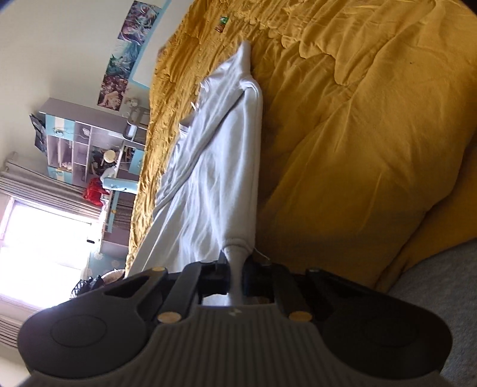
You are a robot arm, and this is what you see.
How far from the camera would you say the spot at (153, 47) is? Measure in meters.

1.557 m

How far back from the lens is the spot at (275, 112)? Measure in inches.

9.1 in

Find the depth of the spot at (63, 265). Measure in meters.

2.108 m

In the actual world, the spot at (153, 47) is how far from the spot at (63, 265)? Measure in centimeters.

269.9 cm

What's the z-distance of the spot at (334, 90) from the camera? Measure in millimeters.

160 mm

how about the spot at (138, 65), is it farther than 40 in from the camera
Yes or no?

yes

